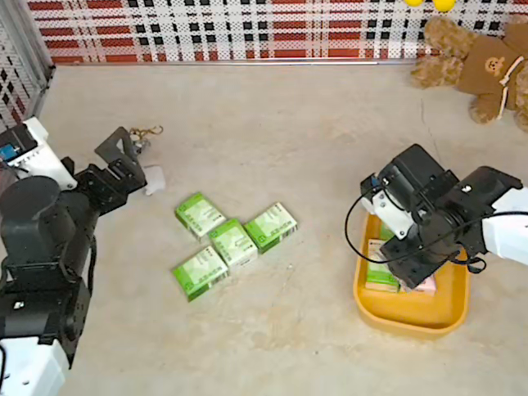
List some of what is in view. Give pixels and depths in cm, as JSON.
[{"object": "brown teddy bear", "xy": [503, 75], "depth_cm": 111.4}]
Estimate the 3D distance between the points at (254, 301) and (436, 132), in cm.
46.9
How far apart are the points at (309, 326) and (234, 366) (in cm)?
12.3
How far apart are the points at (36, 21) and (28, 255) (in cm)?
77.0
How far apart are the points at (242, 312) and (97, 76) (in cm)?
63.0
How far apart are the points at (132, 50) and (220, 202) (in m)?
0.431
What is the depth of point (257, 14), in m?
1.212
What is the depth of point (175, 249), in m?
0.976
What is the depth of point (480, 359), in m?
0.869
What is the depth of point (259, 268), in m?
0.958
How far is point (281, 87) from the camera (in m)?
1.199
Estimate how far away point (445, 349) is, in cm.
87.4
